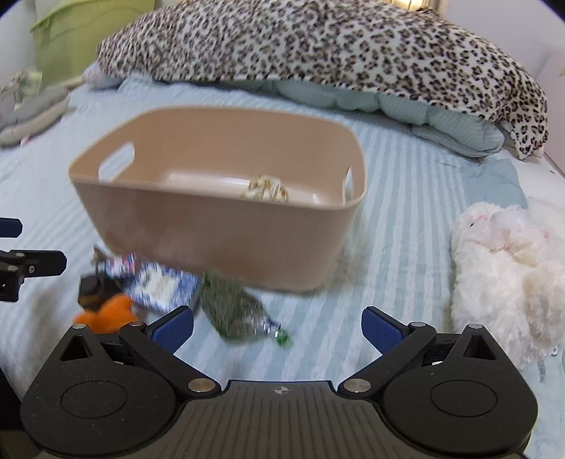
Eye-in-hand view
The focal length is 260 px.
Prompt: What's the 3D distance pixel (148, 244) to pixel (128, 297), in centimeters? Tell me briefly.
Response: Pixel (128, 297) lies at a distance from pixel (148, 244) of about 5.5 centimeters.

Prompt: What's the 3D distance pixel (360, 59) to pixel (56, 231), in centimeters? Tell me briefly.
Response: Pixel (56, 231) lies at a distance from pixel (360, 59) of about 71.2 centimeters.

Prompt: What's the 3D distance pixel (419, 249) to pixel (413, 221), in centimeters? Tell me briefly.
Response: Pixel (413, 221) lies at a distance from pixel (419, 249) of about 6.0 centimeters.

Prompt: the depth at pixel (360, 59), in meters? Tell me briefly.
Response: Pixel (360, 59) lies at roughly 0.500 meters from the camera.

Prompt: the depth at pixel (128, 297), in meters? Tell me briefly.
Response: Looking through the camera, pixel (128, 297) is about 0.206 meters away.

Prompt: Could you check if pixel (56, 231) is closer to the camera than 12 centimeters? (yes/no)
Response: no

